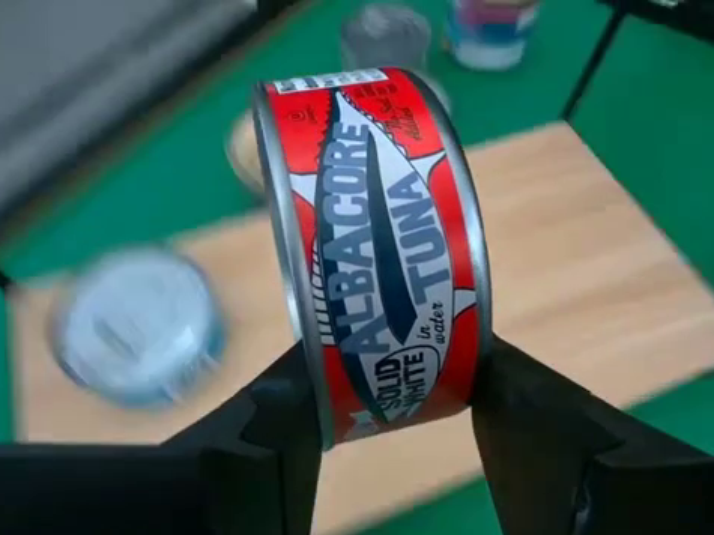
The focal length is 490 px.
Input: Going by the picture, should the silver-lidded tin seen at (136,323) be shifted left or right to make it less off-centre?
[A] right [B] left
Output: [A]
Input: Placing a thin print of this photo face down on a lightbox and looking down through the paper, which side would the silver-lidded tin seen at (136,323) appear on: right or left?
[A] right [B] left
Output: [A]
